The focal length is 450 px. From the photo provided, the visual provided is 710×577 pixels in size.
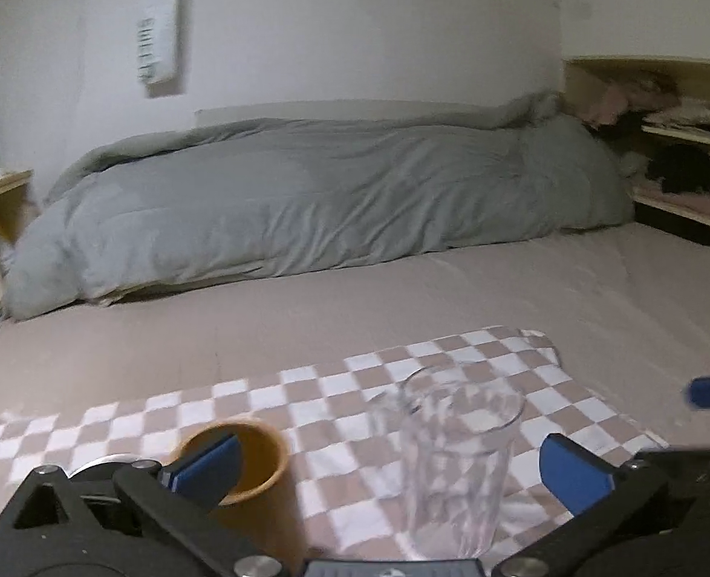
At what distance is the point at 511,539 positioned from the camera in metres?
0.28

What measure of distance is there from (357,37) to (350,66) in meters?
0.11

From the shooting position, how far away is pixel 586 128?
147.1 centimetres

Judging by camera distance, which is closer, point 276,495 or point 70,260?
point 276,495

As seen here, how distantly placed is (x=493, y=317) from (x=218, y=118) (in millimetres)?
993

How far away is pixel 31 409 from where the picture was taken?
0.54m

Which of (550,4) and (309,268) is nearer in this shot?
(309,268)

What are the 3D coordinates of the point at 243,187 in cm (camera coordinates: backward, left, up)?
(-105.7, 27.1, 24.6)

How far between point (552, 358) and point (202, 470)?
1.980ft

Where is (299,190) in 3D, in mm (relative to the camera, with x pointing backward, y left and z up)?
(-1086, 137, 239)

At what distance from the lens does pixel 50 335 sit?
0.77 metres

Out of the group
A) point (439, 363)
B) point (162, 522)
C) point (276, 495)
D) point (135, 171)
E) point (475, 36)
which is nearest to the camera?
point (162, 522)

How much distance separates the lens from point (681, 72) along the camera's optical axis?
1.18 metres

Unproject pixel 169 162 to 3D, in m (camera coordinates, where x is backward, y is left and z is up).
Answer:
(-1.089, 0.490, 0.336)

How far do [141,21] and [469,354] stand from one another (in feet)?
3.99

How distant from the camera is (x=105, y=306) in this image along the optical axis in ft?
2.98

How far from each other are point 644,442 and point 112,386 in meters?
0.72

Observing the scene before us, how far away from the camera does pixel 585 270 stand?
990 millimetres

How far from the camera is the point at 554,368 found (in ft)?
1.62

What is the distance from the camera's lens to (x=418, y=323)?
80.0 cm

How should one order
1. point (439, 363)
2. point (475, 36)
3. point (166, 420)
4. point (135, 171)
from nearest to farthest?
1. point (166, 420)
2. point (439, 363)
3. point (135, 171)
4. point (475, 36)

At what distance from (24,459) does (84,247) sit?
652 mm

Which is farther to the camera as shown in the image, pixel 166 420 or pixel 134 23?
pixel 134 23
